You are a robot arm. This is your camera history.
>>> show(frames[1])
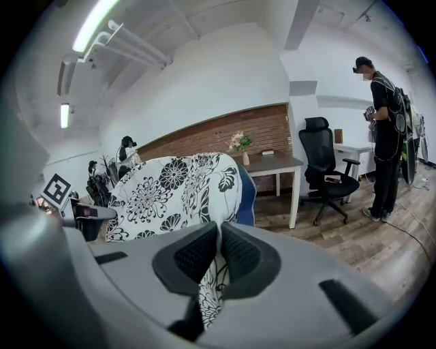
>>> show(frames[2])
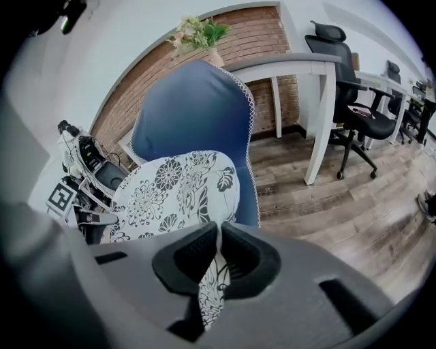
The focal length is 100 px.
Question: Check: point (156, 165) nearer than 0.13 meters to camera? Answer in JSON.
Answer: {"estimate": false}

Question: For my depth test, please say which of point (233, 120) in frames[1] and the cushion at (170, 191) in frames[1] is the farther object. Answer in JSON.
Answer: {"estimate": "point (233, 120) in frames[1]"}

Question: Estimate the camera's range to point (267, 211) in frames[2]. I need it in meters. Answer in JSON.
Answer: {"estimate_m": 0.78}

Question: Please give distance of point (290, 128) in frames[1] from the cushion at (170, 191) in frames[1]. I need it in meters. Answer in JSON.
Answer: {"estimate_m": 1.72}

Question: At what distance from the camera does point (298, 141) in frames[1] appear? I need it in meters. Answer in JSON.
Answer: {"estimate_m": 1.18}

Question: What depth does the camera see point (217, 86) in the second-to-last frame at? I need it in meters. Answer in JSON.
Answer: {"estimate_m": 1.24}

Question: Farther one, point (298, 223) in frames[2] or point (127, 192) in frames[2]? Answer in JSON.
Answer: {"estimate": "point (298, 223) in frames[2]"}

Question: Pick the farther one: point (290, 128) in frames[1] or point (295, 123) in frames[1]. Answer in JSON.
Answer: {"estimate": "point (290, 128) in frames[1]"}

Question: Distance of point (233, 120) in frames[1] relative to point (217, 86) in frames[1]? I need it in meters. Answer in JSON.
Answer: {"estimate_m": 0.56}

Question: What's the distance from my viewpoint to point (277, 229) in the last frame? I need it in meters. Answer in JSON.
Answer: {"estimate_m": 0.66}

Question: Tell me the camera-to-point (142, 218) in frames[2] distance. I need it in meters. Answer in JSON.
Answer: {"estimate_m": 0.22}

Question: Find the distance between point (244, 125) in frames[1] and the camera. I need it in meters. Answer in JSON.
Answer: {"estimate_m": 1.46}

